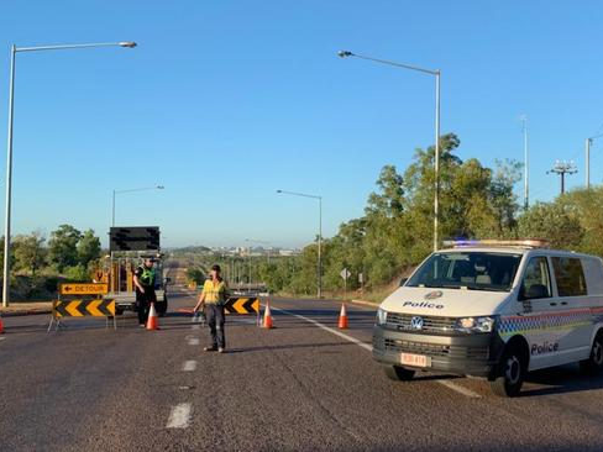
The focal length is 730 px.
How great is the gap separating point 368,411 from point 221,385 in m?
2.57

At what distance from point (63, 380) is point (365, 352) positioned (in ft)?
19.1

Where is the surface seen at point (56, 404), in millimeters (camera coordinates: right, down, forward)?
(-2914, 2122, 8686)

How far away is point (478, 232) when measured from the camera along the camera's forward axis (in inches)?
1459

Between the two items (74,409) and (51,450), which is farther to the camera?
(74,409)

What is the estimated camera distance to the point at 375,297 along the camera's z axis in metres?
50.0

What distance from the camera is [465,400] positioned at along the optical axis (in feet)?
29.8

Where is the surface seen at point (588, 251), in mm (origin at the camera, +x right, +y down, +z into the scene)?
(12043, 1063, 30712)

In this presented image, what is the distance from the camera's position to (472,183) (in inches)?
1453

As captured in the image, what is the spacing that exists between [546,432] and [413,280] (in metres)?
3.58

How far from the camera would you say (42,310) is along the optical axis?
2887 centimetres

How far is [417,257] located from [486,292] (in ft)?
99.2

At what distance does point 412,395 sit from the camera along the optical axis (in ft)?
30.6

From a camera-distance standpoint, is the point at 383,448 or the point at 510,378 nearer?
the point at 383,448

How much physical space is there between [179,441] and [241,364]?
17.4ft

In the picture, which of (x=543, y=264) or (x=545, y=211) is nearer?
(x=543, y=264)

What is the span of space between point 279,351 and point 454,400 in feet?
18.4

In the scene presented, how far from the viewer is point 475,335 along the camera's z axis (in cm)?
891

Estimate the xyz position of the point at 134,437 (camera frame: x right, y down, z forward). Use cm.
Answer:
(-161, 204, 705)

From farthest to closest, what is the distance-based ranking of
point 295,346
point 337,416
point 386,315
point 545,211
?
point 545,211 → point 295,346 → point 386,315 → point 337,416

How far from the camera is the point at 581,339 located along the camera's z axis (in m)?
11.1

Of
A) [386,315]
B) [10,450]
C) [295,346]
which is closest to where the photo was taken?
[10,450]

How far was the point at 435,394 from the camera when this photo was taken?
31.0ft
